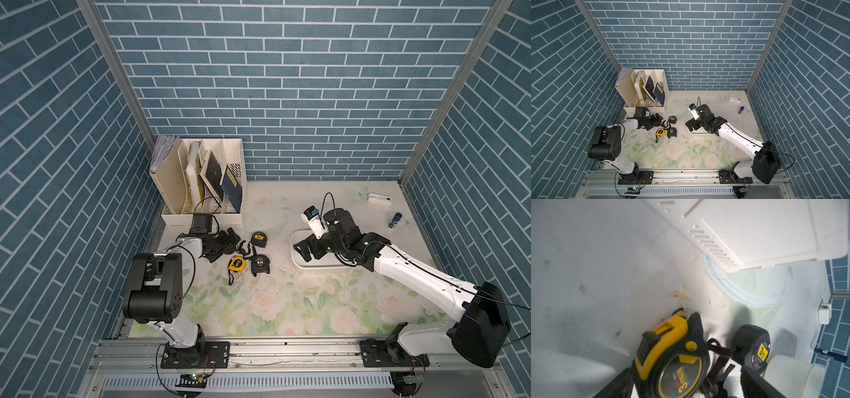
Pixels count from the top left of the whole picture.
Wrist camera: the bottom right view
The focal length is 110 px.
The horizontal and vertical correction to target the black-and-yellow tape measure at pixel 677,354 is 1cm left and 3cm up.
